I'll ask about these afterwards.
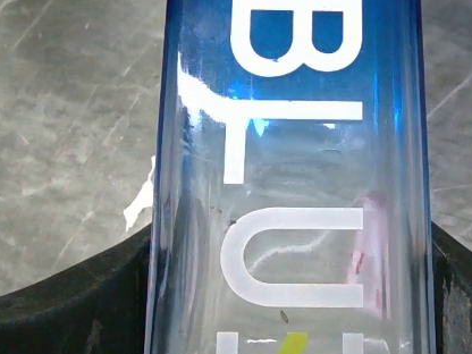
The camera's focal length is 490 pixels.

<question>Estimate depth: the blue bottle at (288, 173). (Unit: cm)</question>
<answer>Roughly 10.2 centimetres.</answer>
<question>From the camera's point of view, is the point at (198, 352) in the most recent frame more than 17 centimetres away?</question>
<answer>No.</answer>
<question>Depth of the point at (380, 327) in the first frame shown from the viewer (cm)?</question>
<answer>I'd estimate 9.4 centimetres.</answer>
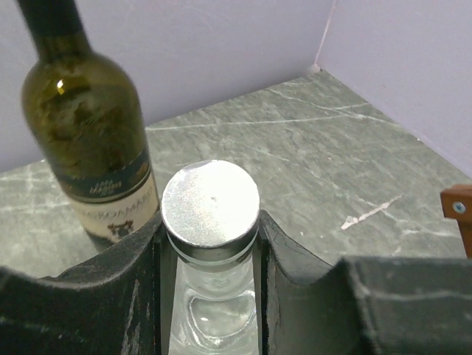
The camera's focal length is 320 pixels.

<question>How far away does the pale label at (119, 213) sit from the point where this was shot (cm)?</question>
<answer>Somewhere near 25.6 centimetres.</answer>
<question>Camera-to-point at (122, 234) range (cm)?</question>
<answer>About 28.0 centimetres.</answer>
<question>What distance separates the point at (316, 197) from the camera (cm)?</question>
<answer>It's about 41.1 centimetres away.</answer>
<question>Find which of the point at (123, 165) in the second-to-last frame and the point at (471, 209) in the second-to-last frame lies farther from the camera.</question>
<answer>the point at (123, 165) in the second-to-last frame</answer>
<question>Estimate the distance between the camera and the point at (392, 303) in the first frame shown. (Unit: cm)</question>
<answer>About 9.4 centimetres.</answer>
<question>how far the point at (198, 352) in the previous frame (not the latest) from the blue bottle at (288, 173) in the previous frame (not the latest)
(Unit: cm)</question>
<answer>Estimated: 3.9 centimetres.</answer>
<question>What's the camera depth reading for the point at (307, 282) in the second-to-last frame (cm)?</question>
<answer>9.7 centimetres or so.</answer>
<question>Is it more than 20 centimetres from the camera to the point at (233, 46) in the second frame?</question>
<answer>Yes.</answer>
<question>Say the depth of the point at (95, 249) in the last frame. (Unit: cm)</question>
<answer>The camera is 32.0 centimetres from the point at (95, 249) in the last frame.</answer>
